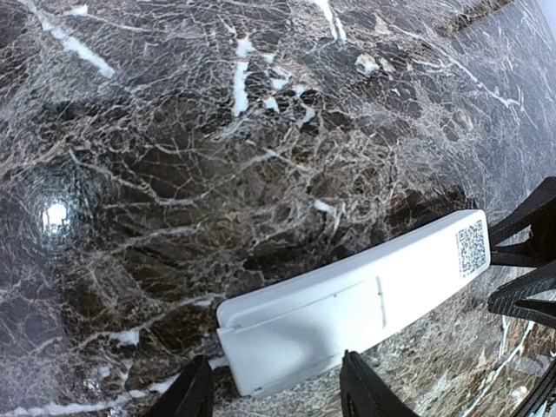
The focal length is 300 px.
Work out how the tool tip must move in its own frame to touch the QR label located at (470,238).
Right by 10.1 centimeters / up by 2.0 centimeters / forward by 5.1 centimeters
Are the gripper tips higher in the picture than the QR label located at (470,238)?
No
